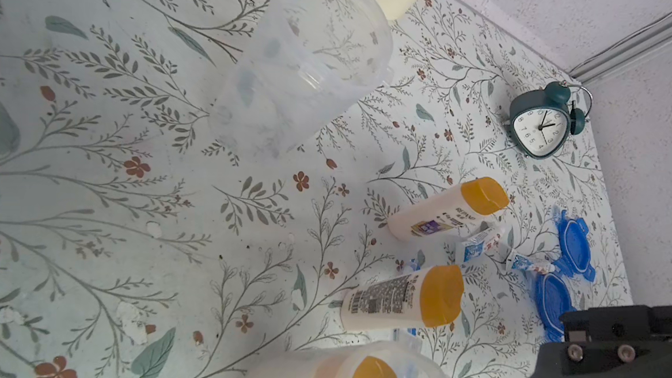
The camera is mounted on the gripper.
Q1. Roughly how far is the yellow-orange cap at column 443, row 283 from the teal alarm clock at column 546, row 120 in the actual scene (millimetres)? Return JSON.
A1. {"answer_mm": 413}

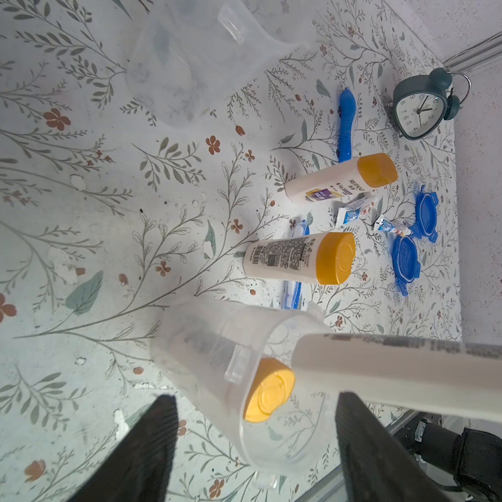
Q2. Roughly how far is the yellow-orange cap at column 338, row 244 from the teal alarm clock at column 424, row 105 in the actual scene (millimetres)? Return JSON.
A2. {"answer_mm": 405}

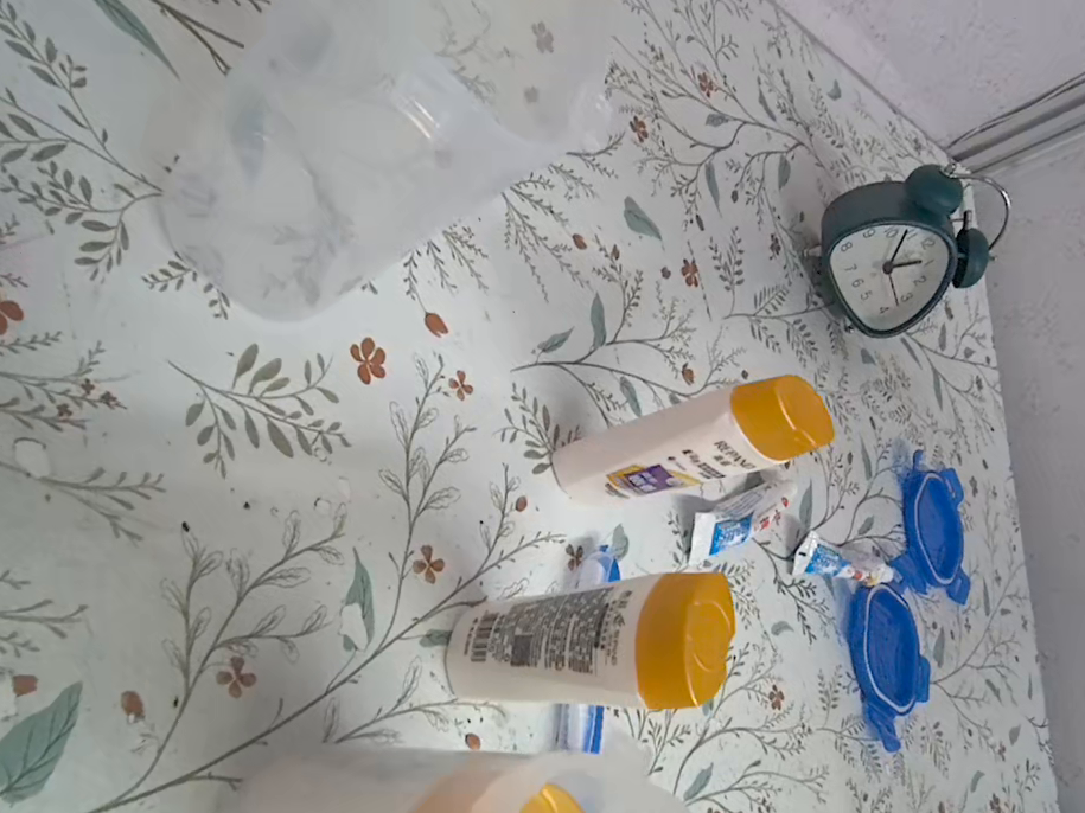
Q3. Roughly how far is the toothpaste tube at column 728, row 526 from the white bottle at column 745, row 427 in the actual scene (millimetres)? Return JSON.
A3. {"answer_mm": 139}

